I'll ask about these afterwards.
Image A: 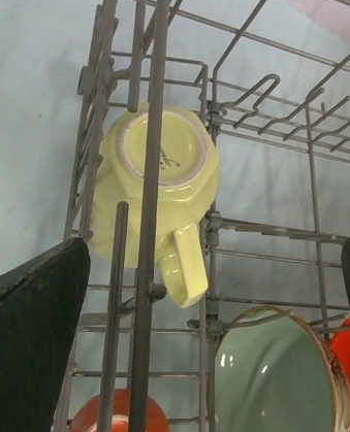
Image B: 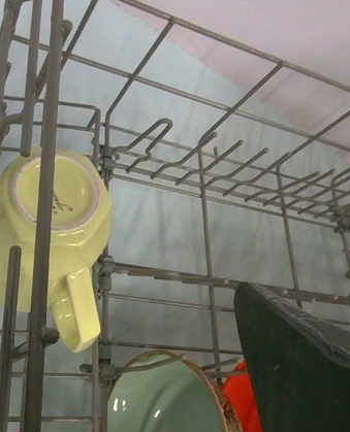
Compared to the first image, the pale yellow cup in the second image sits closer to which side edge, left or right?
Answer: left
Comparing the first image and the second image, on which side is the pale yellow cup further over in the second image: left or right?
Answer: left
